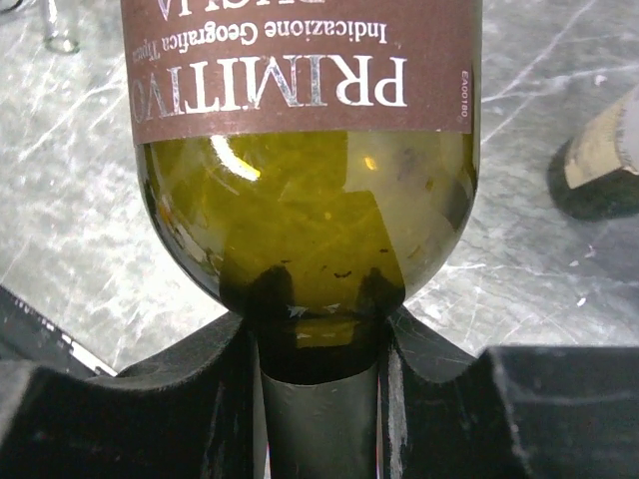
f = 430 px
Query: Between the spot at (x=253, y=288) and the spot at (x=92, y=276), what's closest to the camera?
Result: The spot at (x=253, y=288)
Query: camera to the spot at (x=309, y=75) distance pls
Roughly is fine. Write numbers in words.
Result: Three inches
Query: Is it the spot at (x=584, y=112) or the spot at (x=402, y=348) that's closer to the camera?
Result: The spot at (x=402, y=348)
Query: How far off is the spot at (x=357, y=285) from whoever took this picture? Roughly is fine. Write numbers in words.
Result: Three inches
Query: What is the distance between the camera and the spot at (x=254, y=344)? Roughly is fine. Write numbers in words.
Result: Four inches
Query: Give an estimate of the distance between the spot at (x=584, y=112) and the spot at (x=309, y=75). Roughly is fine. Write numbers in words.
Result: Fourteen inches
